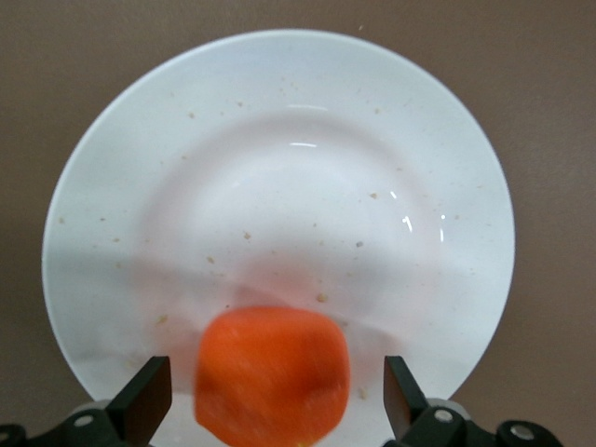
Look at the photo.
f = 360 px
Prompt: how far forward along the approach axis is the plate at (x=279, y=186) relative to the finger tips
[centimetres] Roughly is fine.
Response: 2cm

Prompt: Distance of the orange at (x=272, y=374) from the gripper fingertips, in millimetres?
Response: 17mm

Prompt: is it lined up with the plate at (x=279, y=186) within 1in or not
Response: No

